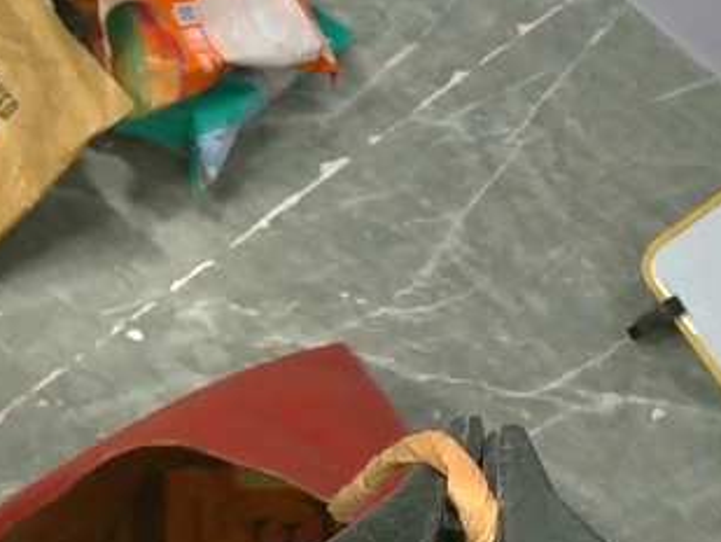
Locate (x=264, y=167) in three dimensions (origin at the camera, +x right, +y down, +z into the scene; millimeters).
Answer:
(-58, -65, 608)

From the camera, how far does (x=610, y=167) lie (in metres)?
0.64

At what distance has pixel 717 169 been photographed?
64.4cm

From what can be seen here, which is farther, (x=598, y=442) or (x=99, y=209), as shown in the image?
(x=99, y=209)

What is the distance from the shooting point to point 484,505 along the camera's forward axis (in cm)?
10.3

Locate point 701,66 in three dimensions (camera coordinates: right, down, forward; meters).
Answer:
(0.263, -0.159, 0.686)

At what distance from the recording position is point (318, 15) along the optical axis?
25.82 inches

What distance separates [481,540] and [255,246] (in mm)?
496

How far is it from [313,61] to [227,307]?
156 mm

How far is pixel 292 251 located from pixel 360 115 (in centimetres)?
11.3

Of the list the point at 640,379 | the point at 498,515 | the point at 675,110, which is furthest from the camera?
the point at 675,110

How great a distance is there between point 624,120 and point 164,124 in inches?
12.44

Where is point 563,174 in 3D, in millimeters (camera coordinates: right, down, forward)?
(141, -67, 628)

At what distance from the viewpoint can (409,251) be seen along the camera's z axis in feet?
1.93

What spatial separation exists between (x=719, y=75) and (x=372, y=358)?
0.36 metres

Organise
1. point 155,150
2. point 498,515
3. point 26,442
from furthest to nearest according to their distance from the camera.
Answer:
point 155,150, point 26,442, point 498,515

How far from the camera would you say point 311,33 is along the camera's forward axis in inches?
22.76

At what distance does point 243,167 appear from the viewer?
607 mm

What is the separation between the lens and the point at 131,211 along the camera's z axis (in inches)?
23.03

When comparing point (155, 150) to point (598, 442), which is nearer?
point (598, 442)

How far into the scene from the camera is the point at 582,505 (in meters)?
0.52

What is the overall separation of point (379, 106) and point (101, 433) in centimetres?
27.7

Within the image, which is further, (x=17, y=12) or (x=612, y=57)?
(x=612, y=57)
